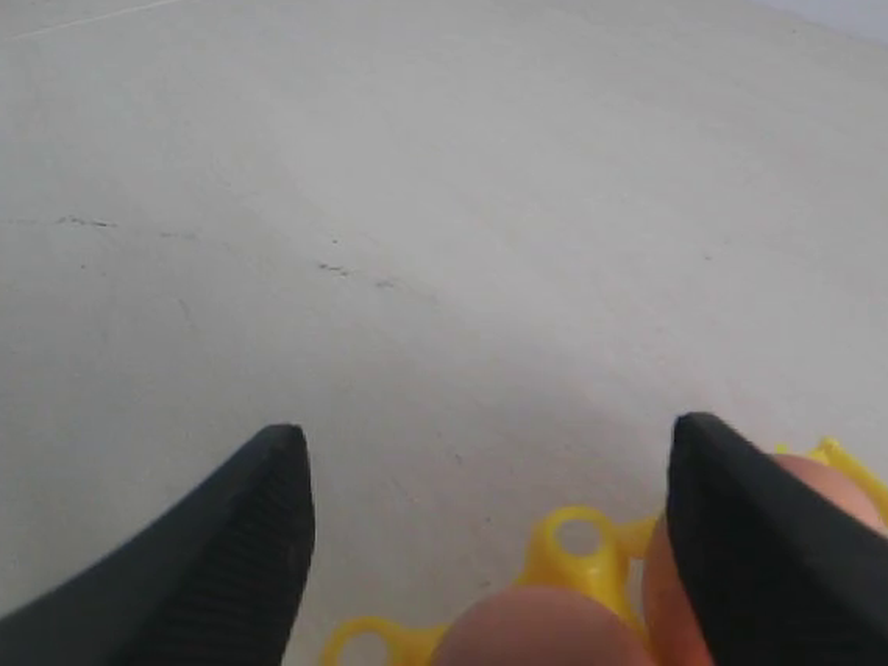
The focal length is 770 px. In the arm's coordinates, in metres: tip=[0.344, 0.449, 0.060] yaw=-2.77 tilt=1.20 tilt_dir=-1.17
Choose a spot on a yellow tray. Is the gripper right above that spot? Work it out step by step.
Yellow tray: pixel (621, 549)
Where the gripper would land: below the image
Error right in the image ≈ 0.027 m
Error up in the image ≈ 0.014 m
Image right, in the arm's axes = (cos(yaw), sin(yaw)) = (cos(-2.77), sin(-2.77)) = (-0.932, -0.363)
Image up, in the arm's axes = (-sin(yaw), cos(yaw)) = (0.363, -0.932)
Move = error right · image right + error up · image up = 0.027 · (-0.932, -0.363) + 0.014 · (0.363, -0.932) = (-0.020, -0.023) m
Goal = tip + move = (0.344, 0.449) + (-0.020, -0.023) = (0.324, 0.426) m
Distance to move = √((-0.020)² + (-0.023)²) = 0.030 m
Lined up (within 0.02 m)? 0.030 ≥ 0.02, so no
